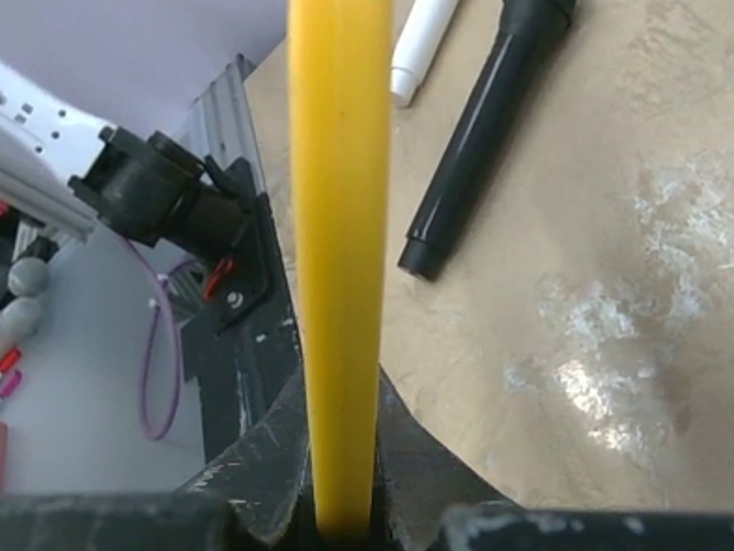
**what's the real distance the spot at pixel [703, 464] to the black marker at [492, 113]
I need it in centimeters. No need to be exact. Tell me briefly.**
Best guess: 26cm.

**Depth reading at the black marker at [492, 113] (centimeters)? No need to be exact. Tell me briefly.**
Depth: 49cm.

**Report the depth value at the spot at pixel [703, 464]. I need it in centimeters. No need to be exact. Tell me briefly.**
Somewhere near 33cm.

